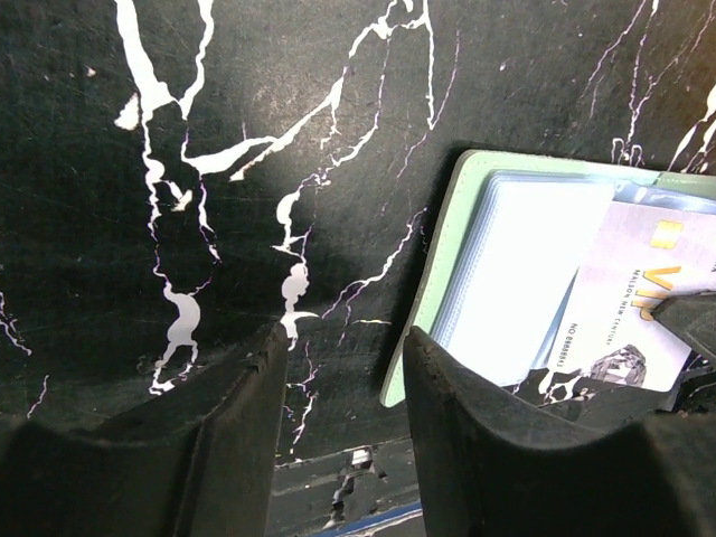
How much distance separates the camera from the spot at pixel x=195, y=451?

Approximately 6.0 centimeters

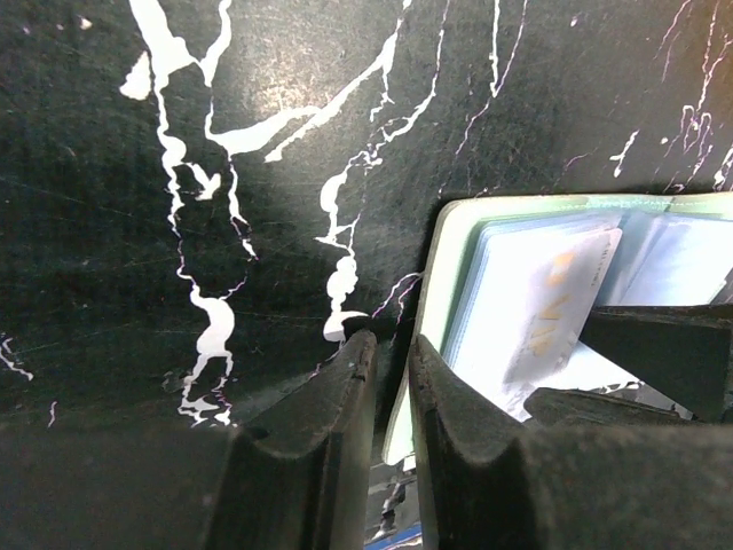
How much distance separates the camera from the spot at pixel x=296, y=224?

Approximately 11.7 centimeters

